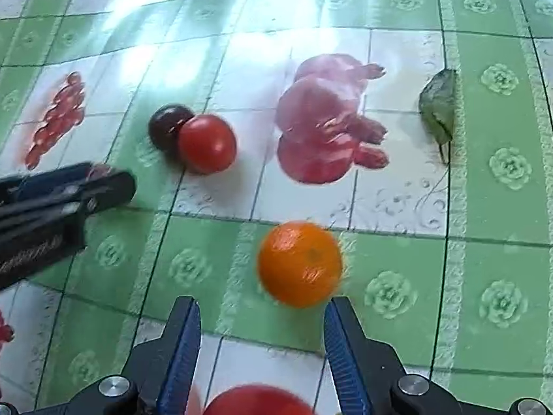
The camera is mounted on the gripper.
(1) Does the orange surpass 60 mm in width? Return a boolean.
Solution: false
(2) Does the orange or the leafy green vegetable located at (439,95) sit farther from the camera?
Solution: leafy green vegetable
